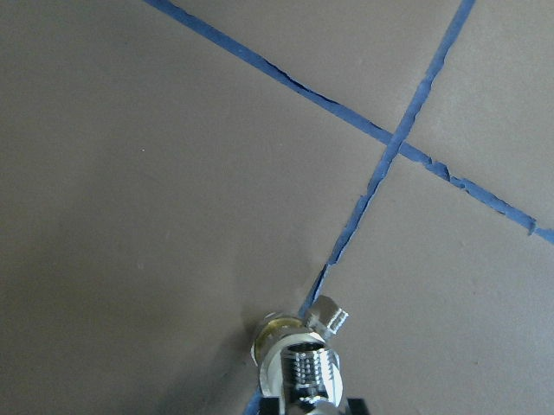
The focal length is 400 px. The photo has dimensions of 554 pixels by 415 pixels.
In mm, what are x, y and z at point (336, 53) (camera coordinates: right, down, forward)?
(45, -118, 309)

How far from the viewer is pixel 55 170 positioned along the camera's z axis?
0.276m

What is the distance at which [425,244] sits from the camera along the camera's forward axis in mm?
302

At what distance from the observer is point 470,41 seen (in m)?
0.323

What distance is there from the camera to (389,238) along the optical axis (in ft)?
0.981

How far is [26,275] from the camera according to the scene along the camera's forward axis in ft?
0.878

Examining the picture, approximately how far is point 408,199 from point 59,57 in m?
0.274

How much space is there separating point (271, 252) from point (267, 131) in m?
0.089

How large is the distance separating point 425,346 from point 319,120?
18.5cm

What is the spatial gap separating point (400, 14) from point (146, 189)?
0.240 m

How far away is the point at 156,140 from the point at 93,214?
0.067 meters

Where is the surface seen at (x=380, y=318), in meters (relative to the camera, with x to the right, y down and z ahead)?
(0.075, 0.082, 0.292)

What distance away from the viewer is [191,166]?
288mm

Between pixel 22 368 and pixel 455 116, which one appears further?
pixel 455 116

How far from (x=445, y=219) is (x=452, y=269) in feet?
0.125

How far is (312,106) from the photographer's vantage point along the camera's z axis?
0.992ft

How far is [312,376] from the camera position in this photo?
181 mm

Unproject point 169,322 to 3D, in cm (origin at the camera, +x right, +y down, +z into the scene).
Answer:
(-7.5, 8.0, 27.5)

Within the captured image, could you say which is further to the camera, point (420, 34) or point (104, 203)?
point (420, 34)

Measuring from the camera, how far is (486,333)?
11.85 inches

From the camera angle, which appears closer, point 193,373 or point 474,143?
point 193,373
